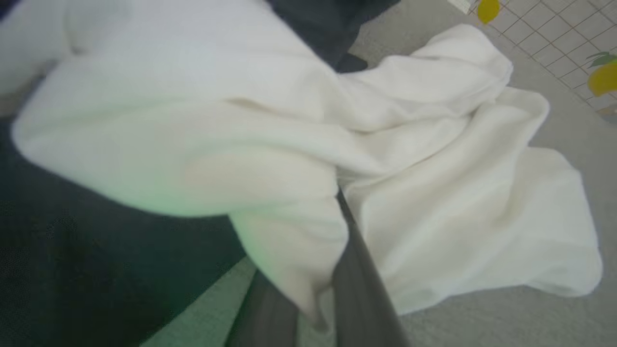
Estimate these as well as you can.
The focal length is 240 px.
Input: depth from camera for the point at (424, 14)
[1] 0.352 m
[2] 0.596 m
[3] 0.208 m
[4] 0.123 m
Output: 3
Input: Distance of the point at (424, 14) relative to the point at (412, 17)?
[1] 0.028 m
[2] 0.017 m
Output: 2
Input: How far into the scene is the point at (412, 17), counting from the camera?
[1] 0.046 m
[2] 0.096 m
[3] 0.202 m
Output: 3
